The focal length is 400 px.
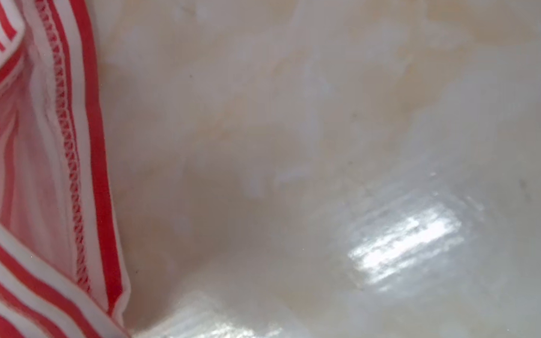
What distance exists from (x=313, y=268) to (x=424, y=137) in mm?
41

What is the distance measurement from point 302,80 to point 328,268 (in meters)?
0.05

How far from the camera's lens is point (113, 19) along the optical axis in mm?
106

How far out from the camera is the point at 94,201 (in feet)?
0.36

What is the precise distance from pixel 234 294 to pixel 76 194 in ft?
0.18

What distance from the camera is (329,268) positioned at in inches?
4.77

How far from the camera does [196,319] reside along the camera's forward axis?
0.12 m

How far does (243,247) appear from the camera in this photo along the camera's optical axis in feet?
0.39

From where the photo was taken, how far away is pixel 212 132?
113mm

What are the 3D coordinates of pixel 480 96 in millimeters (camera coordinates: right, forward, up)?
(46, 116, 16)

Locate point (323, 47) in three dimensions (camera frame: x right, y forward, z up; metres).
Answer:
(0.012, 0.111, 0.029)

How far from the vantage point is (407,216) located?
0.393ft

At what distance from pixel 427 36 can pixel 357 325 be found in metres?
0.07

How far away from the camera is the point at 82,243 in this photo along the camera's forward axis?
10.9 cm

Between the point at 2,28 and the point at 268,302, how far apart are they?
0.351ft

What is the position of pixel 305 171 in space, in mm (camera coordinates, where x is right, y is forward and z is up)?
(8, 116, -1)

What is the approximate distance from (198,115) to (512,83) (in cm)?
7.2

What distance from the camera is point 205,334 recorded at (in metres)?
0.12
